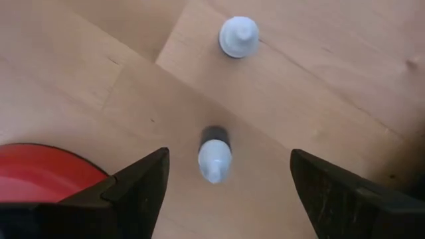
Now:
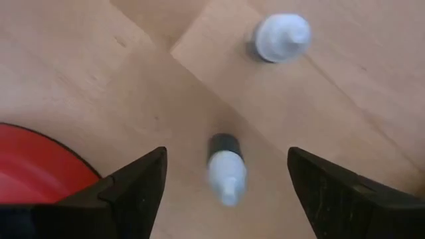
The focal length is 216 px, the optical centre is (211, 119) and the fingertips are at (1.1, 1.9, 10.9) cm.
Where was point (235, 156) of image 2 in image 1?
[221, 142]
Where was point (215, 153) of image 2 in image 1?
[204, 143]
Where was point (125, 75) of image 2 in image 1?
[121, 87]
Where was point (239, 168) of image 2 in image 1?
[225, 152]
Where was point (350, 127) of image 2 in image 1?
[326, 105]
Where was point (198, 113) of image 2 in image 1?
[188, 112]
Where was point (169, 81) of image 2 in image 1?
[159, 87]
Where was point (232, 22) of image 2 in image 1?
[202, 27]
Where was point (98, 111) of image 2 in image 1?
[102, 122]
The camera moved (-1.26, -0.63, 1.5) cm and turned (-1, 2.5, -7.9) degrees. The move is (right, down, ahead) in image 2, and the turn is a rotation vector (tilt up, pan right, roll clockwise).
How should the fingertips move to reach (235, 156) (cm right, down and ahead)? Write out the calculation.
Match in image 1: (221, 142)
Lens distortion: small
With the camera's turn undone = (221, 142) rotated by (1, -2.5, 7.9) degrees = (209, 139)
Disparity in x = 209 - 235 = -26 px
Pixels from centre = 209 - 211 = -2 px
Depth = (focal length × move right - pixels from centre × move ahead) / disparity = (216 × (-1.26) - (-2) × 1.5) / (-26) = (-272.16 - (-3)) / (-26) = -269.16 / (-26) = 10.4 cm
Right of the camera = (x - centre x) × depth / focal length = (235 - 211) × 10.4 / 216 = 1.2 cm
Down from the camera = (y - centre y) × depth / focal length = (156 - 119) × 10.4 / 216 = 1.8 cm
Offset = (right, down, depth) - fingertips = (1.2, 1.8, 10.4) - (1.1, 1.9, 10.9) = (0.1, -0.1, -0.5) cm
Is that point where the fingertips would close? yes
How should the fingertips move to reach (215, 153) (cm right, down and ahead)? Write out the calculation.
Match in image 1: (204, 143)
Lens distortion: small
With the camera's turn undone = (204, 143) rotated by (1, -2.5, 7.9) degrees = (192, 137)
Disparity in x = 192 - 215 = -23 px
Pixels from centre = 192 - 211 = -19 px
Depth = (focal length × move right - pixels from centre × move ahead) / disparity = (216 × (-1.26) - (-19) × 1.5) / (-23) = (-272.16 - (-28.5)) / (-23) = -243.66 / (-23) = 10.6 cm
Right of the camera = (x - centre x) × depth / focal length = (215 - 211) × 10.6 / 216 = 0.2 cm
Down from the camera = (y - centre y) × depth / focal length = (153 - 119) × 10.6 / 216 = 1.7 cm
Offset = (right, down, depth) - fingertips = (0.2, 1.7, 10.6) - (1.1, 1.9, 10.9) = (-0.9, -0.2, -0.3) cm
Is that point where the fingertips would close? yes
